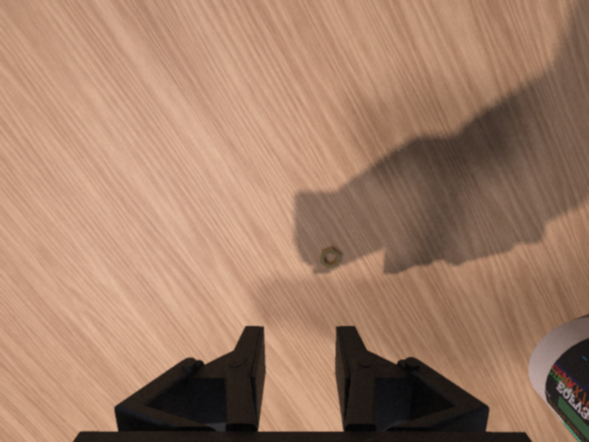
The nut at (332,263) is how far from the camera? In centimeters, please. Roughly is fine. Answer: 19
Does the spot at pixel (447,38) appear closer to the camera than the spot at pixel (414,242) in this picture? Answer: yep
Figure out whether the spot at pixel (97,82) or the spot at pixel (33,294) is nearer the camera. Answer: spot at pixel (97,82)
